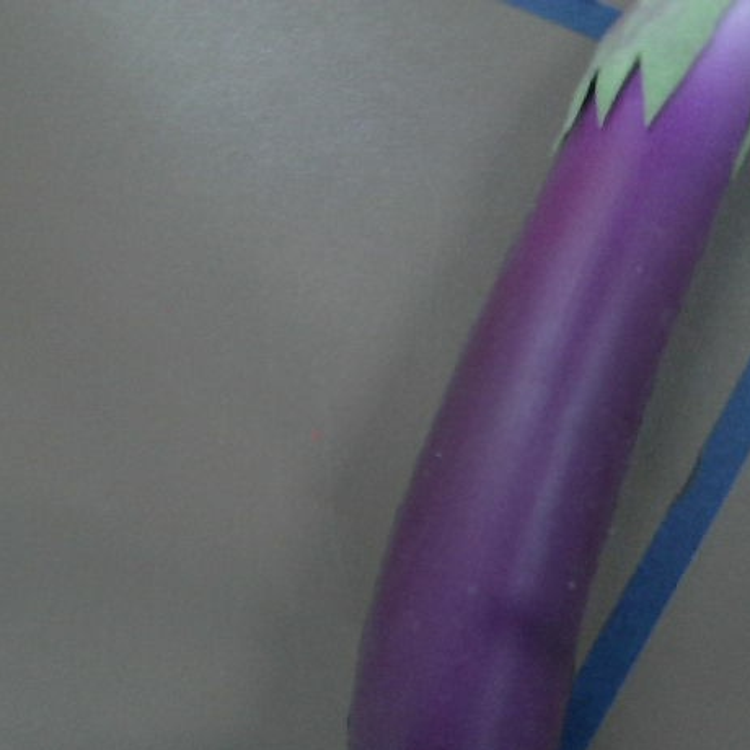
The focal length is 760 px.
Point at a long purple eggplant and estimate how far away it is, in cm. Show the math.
Position in the image: (472, 631)
Endpoints: (464, 359), (640, 416)
Size in the image = sqrt((640 - 464)**2 + (416 - 359)**2) = 185 px
Real size ~ 3.4 cm
Distance = focal length * real size / size in the image = 760 * 3.4 / 185 = 14.0 cm
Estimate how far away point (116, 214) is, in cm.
19.7
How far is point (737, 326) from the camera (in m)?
0.179
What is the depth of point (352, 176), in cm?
19.2
